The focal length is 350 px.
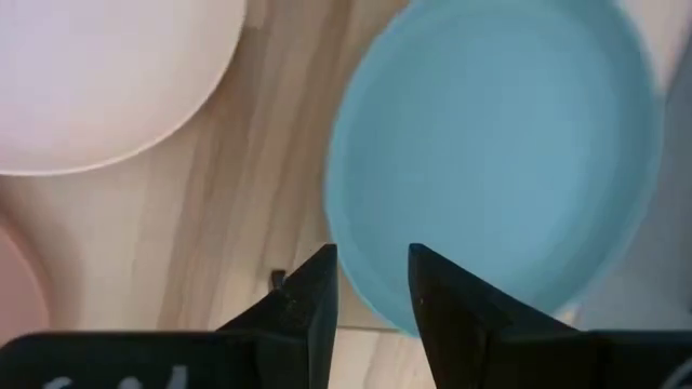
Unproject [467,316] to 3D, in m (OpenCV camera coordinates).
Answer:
(0.024, 0.023, 0.067)

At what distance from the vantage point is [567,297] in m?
0.223

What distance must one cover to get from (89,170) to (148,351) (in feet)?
0.592

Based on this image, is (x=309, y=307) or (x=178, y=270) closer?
(x=309, y=307)

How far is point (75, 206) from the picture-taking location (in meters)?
0.178

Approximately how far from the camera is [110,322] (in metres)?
0.198

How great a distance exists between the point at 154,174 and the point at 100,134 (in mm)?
31

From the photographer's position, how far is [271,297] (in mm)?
71

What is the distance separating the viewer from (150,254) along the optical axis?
195mm

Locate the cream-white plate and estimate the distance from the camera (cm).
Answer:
(97, 65), 16.6 cm

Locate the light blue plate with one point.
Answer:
[497,162]

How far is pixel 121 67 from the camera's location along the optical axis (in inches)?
6.66

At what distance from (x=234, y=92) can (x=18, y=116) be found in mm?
98

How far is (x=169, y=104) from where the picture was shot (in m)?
0.179

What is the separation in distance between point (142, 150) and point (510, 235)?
22.1 centimetres

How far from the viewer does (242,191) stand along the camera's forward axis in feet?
0.658

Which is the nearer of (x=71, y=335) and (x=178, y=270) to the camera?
(x=71, y=335)

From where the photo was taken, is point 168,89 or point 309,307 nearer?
point 309,307

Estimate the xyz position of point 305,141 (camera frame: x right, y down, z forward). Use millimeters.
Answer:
(-22, -32, 204)
